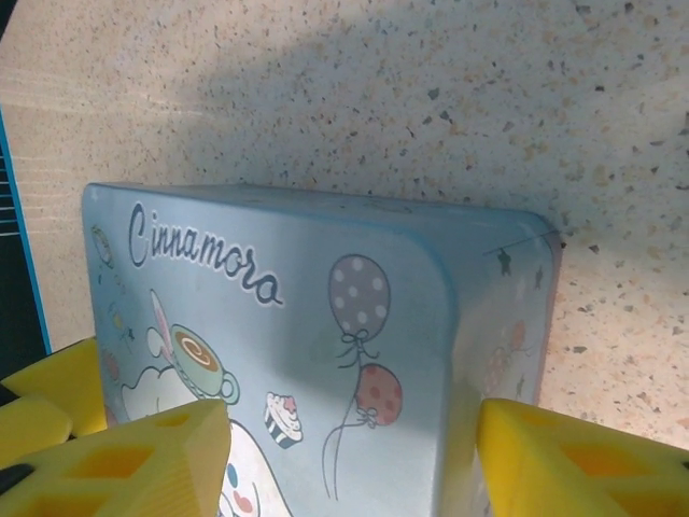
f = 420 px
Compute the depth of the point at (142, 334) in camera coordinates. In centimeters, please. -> 15.3
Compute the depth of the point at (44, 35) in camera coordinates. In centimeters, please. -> 39.1
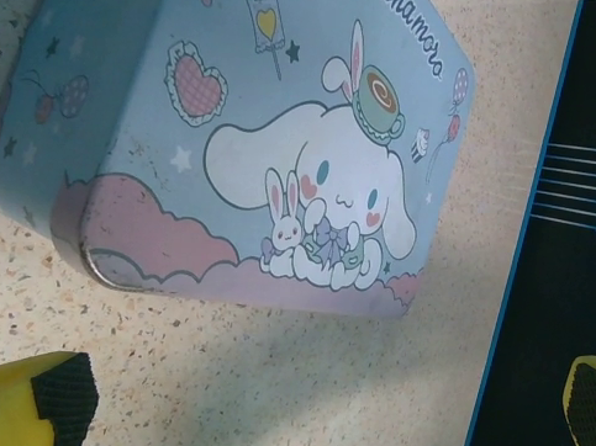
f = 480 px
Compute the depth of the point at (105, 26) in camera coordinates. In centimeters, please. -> 11.5
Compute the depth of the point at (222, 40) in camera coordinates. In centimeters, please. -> 11.5
